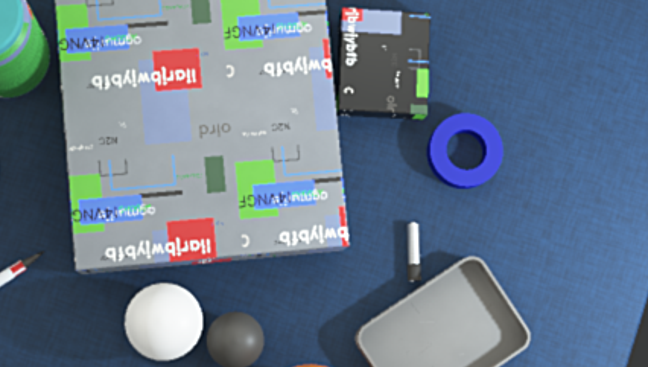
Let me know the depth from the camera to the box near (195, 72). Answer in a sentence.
The range from the camera to the box near (195, 72) is 103.7 cm.
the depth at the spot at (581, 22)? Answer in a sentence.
The spot at (581, 22) has a depth from the camera of 112.2 cm.
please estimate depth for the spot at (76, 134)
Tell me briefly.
The camera depth at the spot at (76, 134) is 102.5 cm.
